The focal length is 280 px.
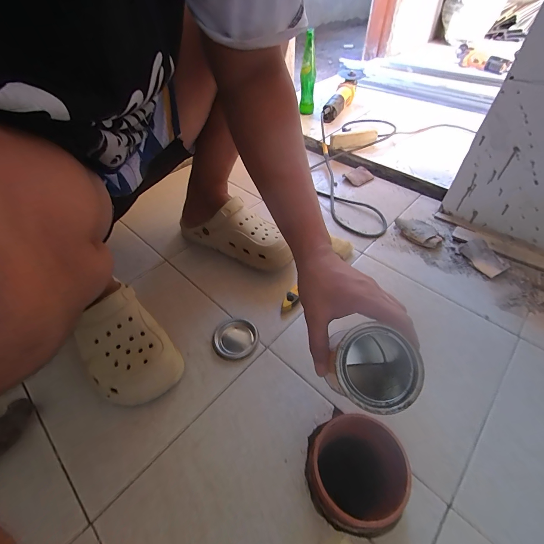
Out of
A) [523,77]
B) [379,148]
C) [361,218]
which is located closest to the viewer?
[523,77]

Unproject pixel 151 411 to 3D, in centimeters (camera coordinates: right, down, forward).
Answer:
(-17.0, 19.8, 40.0)

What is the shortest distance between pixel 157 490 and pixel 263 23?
1.750 ft

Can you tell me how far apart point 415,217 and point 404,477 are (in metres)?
0.56

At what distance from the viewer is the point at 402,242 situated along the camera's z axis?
62.8cm

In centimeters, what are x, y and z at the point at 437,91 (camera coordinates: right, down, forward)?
(63.5, -69.1, 108.3)

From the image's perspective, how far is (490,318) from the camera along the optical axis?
1.608ft

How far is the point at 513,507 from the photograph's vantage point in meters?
0.32

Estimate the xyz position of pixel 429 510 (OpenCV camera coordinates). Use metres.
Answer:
(0.182, 0.274, 0.325)

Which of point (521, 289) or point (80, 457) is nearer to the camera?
point (80, 457)

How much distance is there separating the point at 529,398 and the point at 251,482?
396 mm

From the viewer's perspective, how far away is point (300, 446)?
14.62 inches

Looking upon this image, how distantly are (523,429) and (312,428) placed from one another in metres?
0.27

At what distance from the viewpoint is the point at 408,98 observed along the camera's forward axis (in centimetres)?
112.2

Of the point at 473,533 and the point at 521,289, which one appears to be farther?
the point at 521,289

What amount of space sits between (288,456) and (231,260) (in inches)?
14.71

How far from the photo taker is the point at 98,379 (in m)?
0.40

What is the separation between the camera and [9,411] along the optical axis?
0.39 m

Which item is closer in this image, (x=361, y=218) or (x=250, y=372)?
(x=250, y=372)

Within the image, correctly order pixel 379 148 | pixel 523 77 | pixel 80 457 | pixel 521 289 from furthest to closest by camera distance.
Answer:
pixel 379 148
pixel 521 289
pixel 523 77
pixel 80 457

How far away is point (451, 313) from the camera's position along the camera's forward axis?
499 mm

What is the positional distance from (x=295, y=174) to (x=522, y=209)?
1.725ft

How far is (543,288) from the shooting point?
521 millimetres
